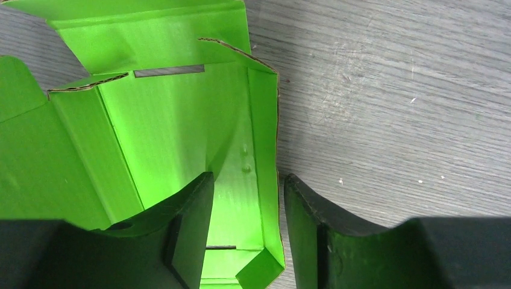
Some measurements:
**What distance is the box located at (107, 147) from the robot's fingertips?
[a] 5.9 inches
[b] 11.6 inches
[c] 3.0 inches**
[c]

